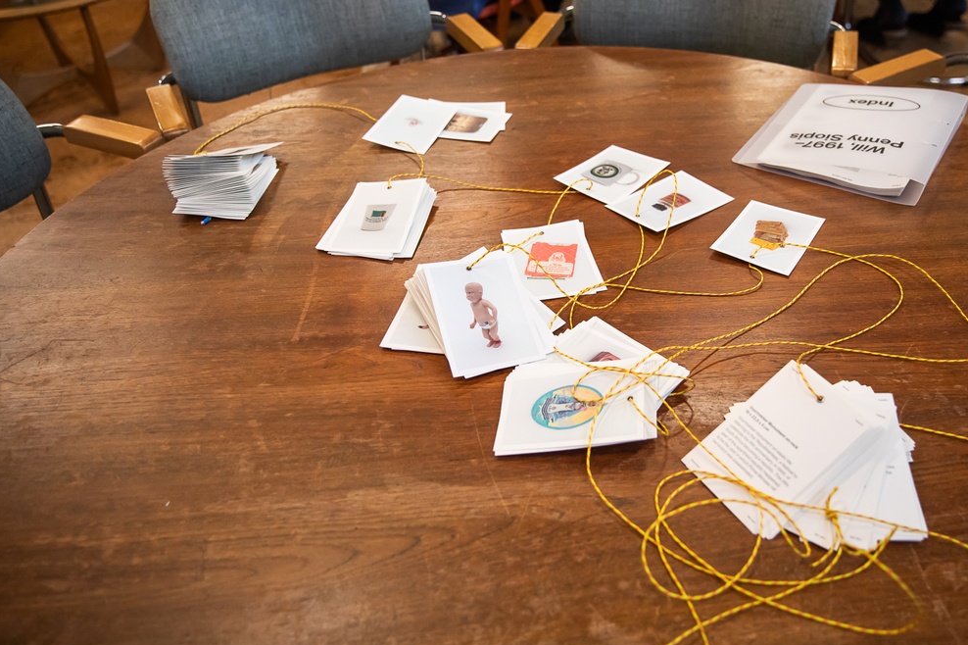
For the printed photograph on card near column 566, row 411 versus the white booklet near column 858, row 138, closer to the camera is the printed photograph on card.
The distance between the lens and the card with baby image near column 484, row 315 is 958 millimeters.
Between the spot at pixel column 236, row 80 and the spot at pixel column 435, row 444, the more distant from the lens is the spot at pixel column 236, row 80.
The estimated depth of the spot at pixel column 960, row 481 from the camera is 822 millimeters.
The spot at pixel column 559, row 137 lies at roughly 1229 millimeters from the camera.
